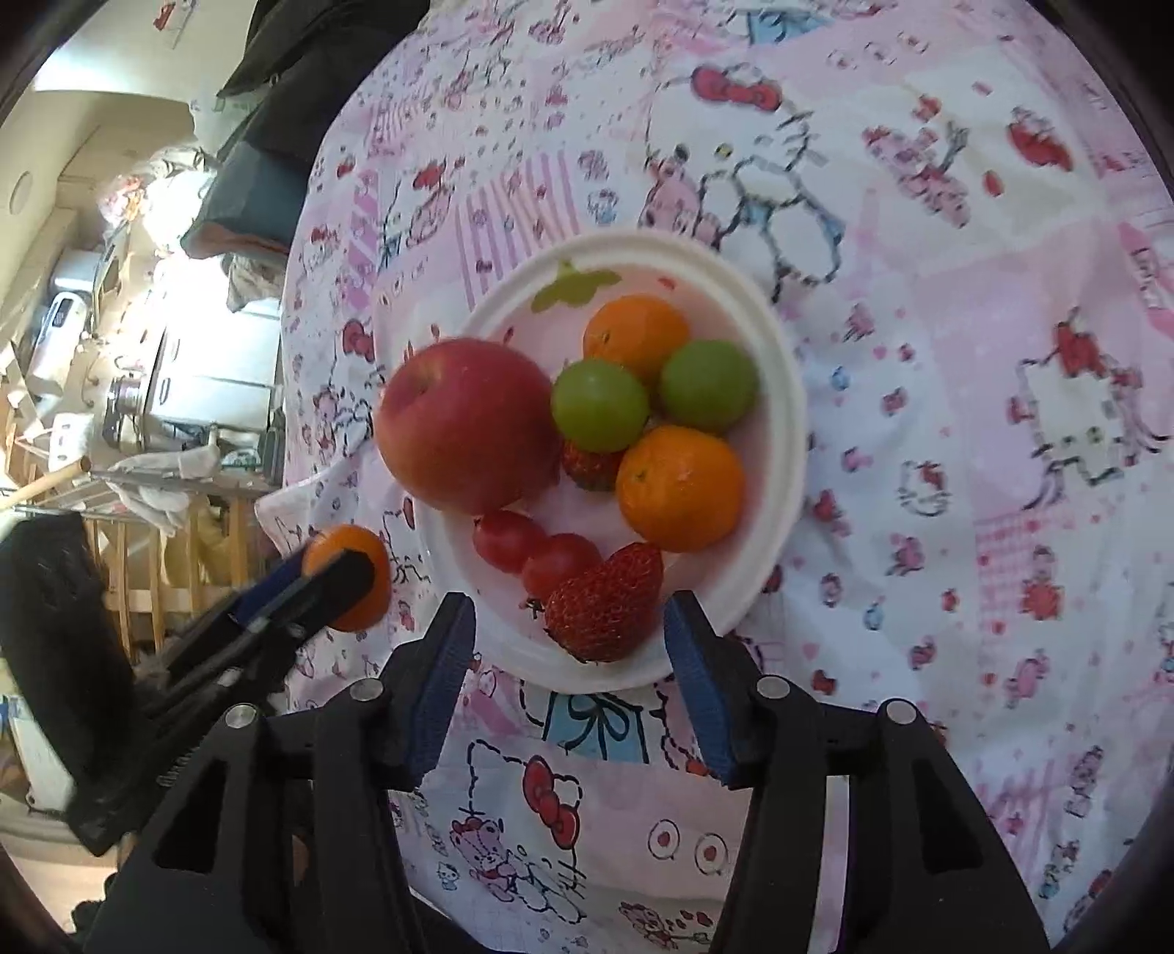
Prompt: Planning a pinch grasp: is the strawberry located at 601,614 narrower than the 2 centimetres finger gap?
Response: no

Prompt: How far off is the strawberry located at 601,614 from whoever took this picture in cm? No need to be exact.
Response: around 14 centimetres

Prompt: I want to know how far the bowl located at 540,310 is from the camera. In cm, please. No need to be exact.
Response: around 22 centimetres

